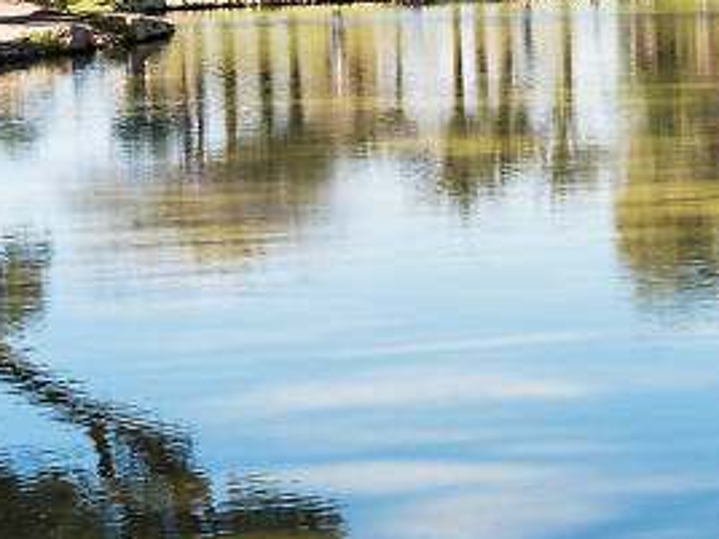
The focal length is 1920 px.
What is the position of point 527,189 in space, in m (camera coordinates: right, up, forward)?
(1.24, 0.60, 14.29)

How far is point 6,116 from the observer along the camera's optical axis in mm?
20900

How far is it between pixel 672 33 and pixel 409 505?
24.4m

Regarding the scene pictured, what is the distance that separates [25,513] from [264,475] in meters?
0.87

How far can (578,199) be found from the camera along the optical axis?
13.6 m

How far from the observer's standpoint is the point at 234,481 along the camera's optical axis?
725 centimetres

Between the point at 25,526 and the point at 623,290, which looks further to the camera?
the point at 623,290

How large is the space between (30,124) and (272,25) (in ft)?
53.1

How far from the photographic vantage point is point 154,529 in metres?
6.74

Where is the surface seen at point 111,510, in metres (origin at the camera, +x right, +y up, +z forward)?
(-0.86, -0.85, 6.97)

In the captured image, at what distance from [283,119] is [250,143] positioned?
188 cm

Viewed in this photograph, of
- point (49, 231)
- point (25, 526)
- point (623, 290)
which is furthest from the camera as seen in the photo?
point (49, 231)

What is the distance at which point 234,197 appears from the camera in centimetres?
1435

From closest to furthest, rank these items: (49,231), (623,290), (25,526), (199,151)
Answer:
(25,526)
(623,290)
(49,231)
(199,151)

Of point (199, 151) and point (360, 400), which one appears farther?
point (199, 151)

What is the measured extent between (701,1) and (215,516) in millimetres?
35241

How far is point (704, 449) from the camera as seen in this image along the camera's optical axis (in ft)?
23.8

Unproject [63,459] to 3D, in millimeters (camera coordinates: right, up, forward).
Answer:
(-1131, -732, 7650)

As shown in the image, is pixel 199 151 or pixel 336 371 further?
pixel 199 151

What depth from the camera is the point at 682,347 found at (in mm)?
8973

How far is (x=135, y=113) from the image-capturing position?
67.3ft

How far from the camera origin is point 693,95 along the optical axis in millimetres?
20352

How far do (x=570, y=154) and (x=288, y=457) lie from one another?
8925 millimetres
